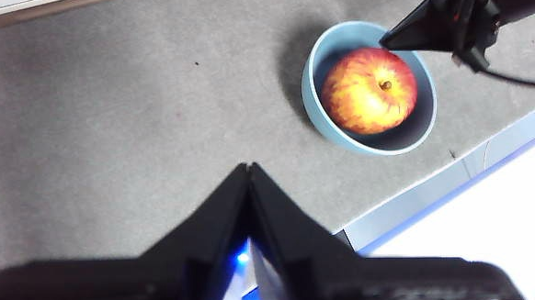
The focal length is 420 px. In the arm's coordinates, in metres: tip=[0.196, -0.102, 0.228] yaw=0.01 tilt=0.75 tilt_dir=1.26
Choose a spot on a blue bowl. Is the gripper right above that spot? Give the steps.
Blue bowl: pixel (347, 36)
Spot straight below the gripper: (169, 224)
Error right in the picture ~ 0.140 m
Error up in the picture ~ 0.158 m
Picture right, in the arm's axes = (cos(yaw), sin(yaw)) = (cos(0.01), sin(0.01)) = (1.000, 0.010)
Picture up, in the arm's axes = (-sin(yaw), cos(yaw)) = (-0.010, 1.000)
Move = error right * picture right + error up * picture up = 0.140 * (1.000, 0.010) + 0.158 * (-0.010, 1.000) = (0.138, 0.159) m
Target = tip + move = (0.196, -0.102) + (0.138, 0.159) = (0.334, 0.057) m
Distance to move = sqrt(0.138**2 + 0.159**2) = 0.211 m
Lined up (within 0.02 m)? 0.211 >= 0.02, so no
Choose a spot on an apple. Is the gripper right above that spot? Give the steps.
Apple: pixel (368, 96)
Spot straight below the gripper: (169, 224)
Error right in the picture ~ 0.144 m
Error up in the picture ~ 0.097 m
Picture right, in the arm's axes = (cos(yaw), sin(yaw)) = (cos(0.01), sin(0.01)) = (1.000, 0.010)
Picture up, in the arm's axes = (-sin(yaw), cos(yaw)) = (-0.010, 1.000)
Move = error right * picture right + error up * picture up = 0.144 * (1.000, 0.010) + 0.097 * (-0.010, 1.000) = (0.143, 0.098) m
Target = tip + move = (0.196, -0.102) + (0.143, 0.098) = (0.339, -0.004) m
Distance to move = sqrt(0.143**2 + 0.098**2) = 0.173 m
Lined up (within 0.02 m)? 0.173 >= 0.02, so no
